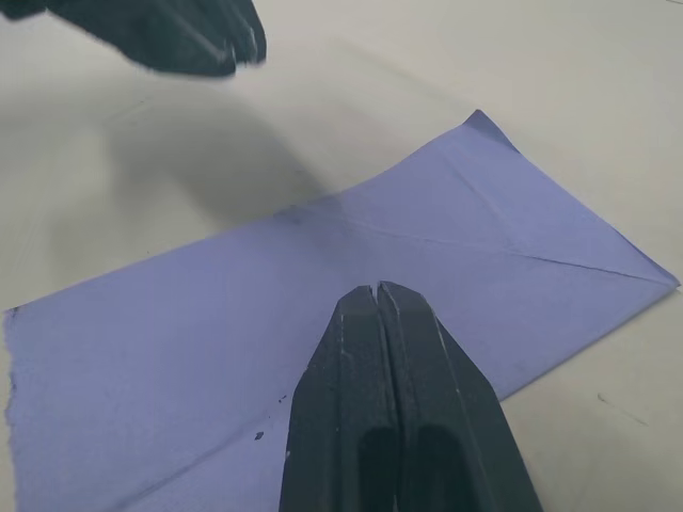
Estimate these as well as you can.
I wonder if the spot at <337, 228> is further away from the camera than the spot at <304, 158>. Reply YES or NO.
NO
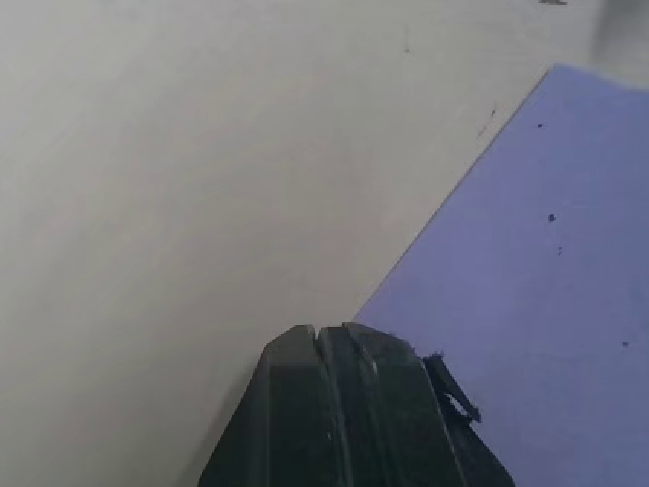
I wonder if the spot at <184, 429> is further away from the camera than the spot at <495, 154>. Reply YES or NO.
NO
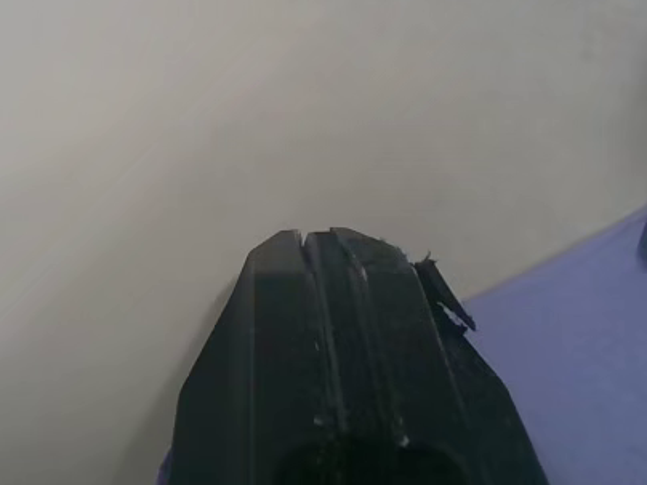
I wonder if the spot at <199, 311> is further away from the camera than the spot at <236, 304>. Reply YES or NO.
YES
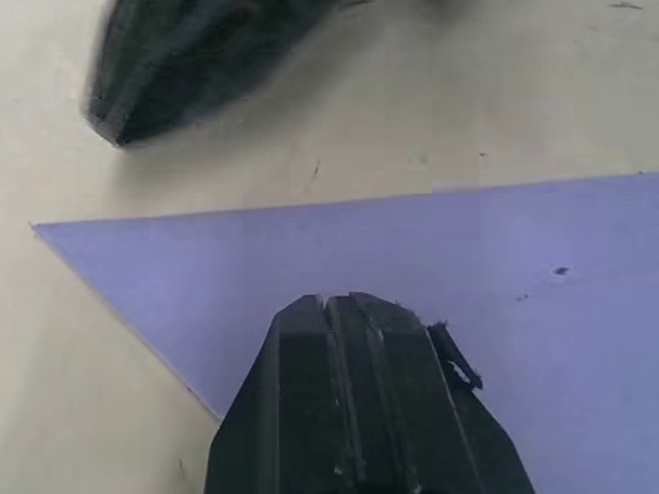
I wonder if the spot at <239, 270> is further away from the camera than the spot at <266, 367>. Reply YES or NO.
YES
